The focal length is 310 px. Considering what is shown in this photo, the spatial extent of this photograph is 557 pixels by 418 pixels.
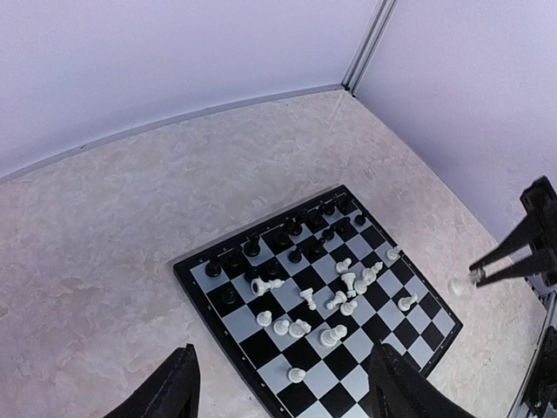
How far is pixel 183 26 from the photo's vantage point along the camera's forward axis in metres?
0.391

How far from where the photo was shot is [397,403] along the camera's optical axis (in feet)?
0.221

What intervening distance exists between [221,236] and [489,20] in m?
0.637

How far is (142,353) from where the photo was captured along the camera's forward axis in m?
0.269

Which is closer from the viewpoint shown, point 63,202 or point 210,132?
point 63,202

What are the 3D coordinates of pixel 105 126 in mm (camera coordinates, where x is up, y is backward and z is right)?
(136, -440, -286)

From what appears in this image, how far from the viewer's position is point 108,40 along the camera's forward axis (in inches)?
13.13

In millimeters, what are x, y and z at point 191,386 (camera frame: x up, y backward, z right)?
(-56, -85, -28)

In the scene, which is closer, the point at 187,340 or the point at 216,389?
the point at 216,389

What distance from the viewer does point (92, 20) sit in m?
0.295

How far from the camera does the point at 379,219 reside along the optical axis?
1.537 feet

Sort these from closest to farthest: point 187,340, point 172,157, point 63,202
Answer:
point 187,340
point 63,202
point 172,157

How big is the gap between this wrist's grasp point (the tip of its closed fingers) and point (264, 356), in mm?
217

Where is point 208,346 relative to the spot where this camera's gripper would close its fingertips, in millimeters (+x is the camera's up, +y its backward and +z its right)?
(-91, -200, -75)

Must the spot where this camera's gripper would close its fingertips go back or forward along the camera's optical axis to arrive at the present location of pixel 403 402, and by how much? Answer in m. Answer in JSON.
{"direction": "back", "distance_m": 0.032}

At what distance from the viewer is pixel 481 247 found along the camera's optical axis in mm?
501

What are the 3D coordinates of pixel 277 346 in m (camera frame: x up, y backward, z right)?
(-0.141, -0.297, -0.002)

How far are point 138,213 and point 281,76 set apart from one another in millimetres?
420

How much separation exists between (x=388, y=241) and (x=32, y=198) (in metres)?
0.508

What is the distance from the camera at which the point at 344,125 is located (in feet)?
1.975

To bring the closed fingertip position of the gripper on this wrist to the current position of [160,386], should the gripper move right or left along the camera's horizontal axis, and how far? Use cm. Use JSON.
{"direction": "left", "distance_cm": 3.2}

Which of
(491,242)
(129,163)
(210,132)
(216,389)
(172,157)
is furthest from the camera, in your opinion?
(491,242)

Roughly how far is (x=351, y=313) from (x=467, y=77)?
1.765 ft

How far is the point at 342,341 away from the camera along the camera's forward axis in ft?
1.037

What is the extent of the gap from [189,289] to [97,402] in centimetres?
15.9

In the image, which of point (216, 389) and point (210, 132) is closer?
point (216, 389)

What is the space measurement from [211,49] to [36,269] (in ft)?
1.375
